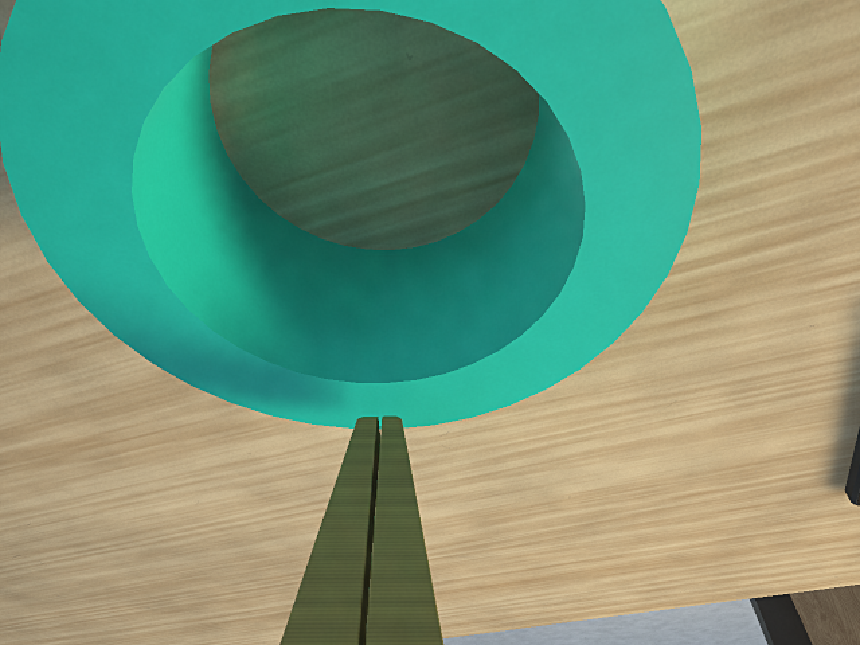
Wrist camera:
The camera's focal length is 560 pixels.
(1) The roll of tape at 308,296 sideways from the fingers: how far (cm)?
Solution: Should be 1.9 cm to the left.
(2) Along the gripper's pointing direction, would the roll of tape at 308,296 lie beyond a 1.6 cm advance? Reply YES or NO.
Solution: YES
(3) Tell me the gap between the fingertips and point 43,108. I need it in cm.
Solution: About 8.3 cm straight-line.
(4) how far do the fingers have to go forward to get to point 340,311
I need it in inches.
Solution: Looks like 1.2 in.
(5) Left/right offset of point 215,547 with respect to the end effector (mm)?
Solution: Just about 103 mm to the left.
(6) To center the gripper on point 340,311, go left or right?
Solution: Left!
